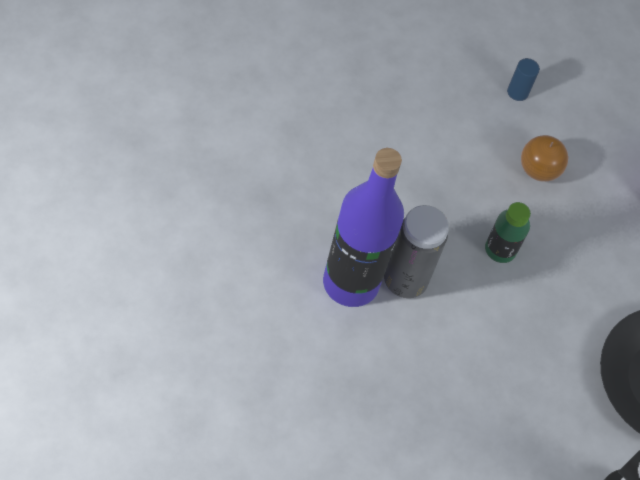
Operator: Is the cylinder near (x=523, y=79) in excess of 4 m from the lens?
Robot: nope
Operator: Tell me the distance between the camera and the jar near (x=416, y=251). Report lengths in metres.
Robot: 1.59
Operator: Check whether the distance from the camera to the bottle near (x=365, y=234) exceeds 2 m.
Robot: nope
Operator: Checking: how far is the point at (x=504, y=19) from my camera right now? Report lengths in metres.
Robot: 1.96
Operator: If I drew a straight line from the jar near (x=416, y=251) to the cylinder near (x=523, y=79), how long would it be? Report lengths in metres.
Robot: 0.39
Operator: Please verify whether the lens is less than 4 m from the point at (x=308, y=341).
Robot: yep
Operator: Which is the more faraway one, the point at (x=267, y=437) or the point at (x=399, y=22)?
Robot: point at (x=399, y=22)
